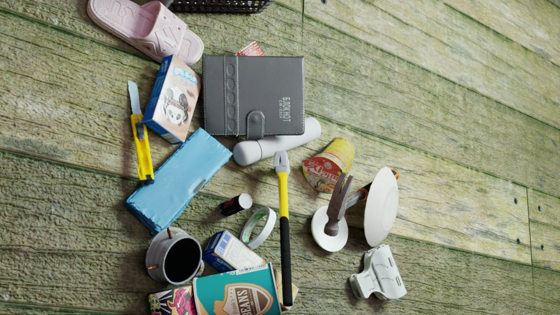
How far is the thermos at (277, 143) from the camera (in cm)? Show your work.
Edges: (233, 157), (320, 126)
Actual size across the line of sight ~ 20.1 cm
Size in the image = sqrt((320 - 233)**2 + (157 - 126)**2) = 92 px
Focal length ~ 570 px
Depth = focal length * actual size / size in the image = 570 * 20.1 / 92 = 124.5 cm
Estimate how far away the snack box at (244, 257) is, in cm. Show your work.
Edges: (203, 250), (282, 307)
Actual size across the line of sight ~ 19.5 cm
Size in the image = sqrt((282 - 203)**2 + (307 - 250)**2) = 97 px
Depth = focal length * actual size / size in the image = 570 * 19.5 / 97 = 114.6 cm
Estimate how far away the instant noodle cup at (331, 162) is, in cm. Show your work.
Edges: (308, 183), (355, 149)
Actual size across the line of sight ~ 13.1 cm
Size in the image = sqrt((355 - 308)**2 + (183 - 149)**2) = 58 px
Depth = focal length * actual size / size in the image = 570 * 13.1 / 58 = 128.7 cm
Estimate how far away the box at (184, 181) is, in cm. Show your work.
Edges: (219, 142), (140, 221)
Actual size across the line of sight ~ 21.4 cm
Size in the image = sqrt((219 - 140)**2 + (221 - 142)**2) = 112 px
Depth = focal length * actual size / size in the image = 570 * 21.4 / 112 = 108.9 cm
